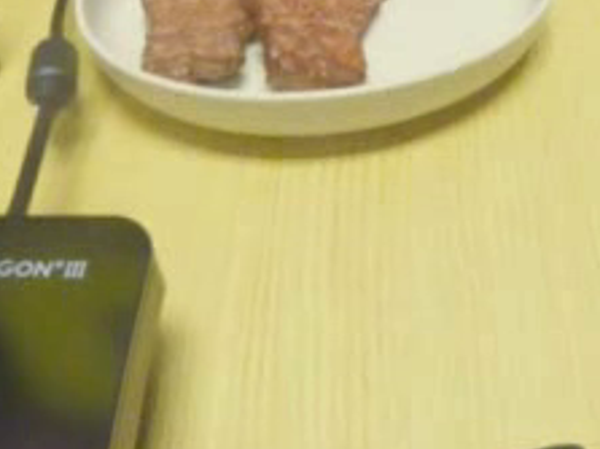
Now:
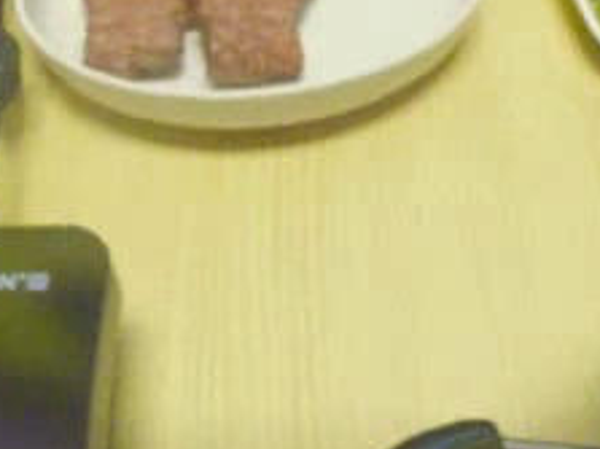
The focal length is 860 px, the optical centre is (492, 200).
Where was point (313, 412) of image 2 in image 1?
[366, 420]
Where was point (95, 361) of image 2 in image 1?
[129, 350]
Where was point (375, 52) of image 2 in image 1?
[440, 58]
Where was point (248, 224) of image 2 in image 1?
[306, 229]
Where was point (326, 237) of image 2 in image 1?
[387, 243]
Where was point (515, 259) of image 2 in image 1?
[584, 266]
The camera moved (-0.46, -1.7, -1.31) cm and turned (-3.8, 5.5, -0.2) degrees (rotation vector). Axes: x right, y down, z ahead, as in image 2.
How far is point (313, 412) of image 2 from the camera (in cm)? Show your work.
Match in image 1: (366, 420)
Lens distortion: too large to triangulate
Depth ≈ 24.3 cm
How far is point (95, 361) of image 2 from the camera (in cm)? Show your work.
Match in image 1: (129, 350)
Lens distortion: too large to triangulate
Depth ≈ 18.6 cm
